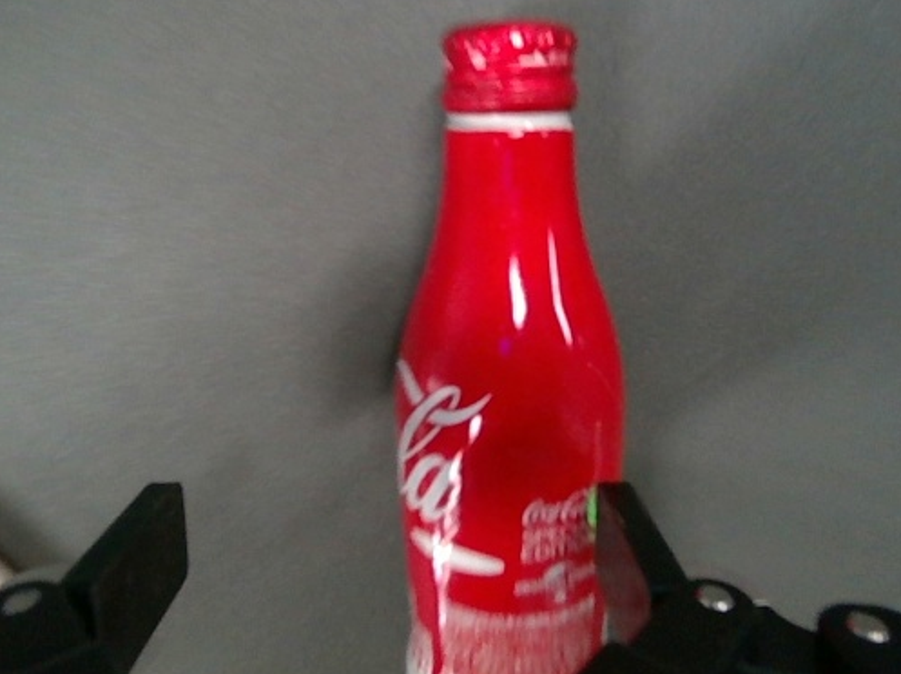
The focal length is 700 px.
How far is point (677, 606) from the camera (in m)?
0.09
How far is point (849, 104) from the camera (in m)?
0.17
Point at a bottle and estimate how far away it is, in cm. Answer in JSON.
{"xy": [510, 390], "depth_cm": 13.9}
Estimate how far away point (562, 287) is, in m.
0.14
